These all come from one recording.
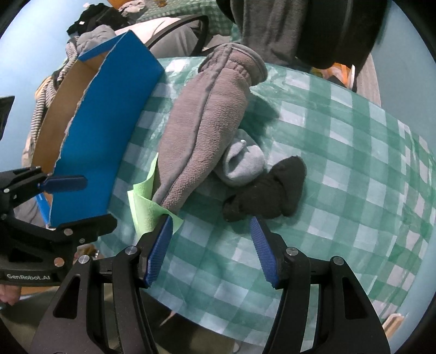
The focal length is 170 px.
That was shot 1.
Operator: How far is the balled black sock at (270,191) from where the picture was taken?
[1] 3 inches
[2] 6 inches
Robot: [2]
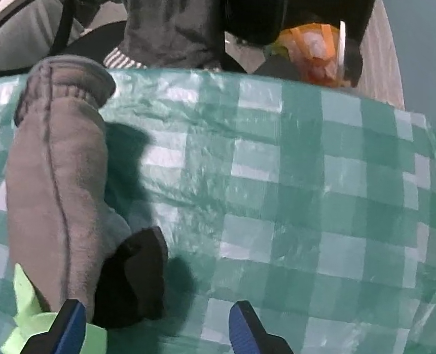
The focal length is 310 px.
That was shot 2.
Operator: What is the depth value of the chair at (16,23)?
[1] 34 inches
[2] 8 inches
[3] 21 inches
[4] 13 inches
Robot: [1]
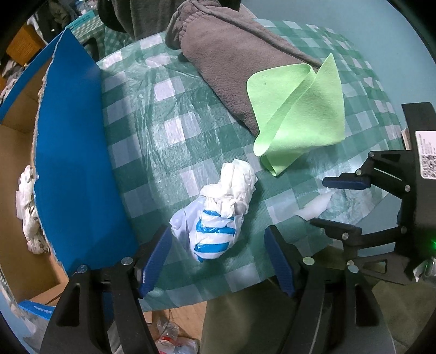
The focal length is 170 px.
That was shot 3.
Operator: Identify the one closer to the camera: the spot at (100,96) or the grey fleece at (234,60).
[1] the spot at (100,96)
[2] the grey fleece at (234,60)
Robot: [2]
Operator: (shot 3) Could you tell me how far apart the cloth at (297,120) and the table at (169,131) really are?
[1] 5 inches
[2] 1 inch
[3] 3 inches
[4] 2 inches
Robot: [1]
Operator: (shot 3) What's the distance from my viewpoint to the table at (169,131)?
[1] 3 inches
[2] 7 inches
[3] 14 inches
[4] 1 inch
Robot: [2]
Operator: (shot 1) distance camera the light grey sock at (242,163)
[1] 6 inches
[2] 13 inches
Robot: [1]
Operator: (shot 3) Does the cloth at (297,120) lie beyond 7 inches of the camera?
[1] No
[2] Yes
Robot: [1]
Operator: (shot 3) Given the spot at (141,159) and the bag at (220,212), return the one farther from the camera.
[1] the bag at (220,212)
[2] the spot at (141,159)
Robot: [2]
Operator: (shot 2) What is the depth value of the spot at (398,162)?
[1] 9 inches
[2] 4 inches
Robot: [1]
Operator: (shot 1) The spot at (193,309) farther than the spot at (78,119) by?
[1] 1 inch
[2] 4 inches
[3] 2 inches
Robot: [1]
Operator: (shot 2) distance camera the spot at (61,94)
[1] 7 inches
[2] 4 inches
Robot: [1]
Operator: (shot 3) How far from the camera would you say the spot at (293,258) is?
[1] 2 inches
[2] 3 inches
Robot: [2]
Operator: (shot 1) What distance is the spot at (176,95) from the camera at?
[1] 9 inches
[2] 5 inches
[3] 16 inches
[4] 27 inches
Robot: [1]
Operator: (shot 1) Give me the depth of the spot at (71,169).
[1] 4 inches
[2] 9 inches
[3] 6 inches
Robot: [3]
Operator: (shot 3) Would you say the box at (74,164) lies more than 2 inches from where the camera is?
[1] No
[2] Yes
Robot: [2]
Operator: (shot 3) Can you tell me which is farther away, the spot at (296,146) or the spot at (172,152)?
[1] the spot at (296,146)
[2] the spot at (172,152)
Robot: [2]
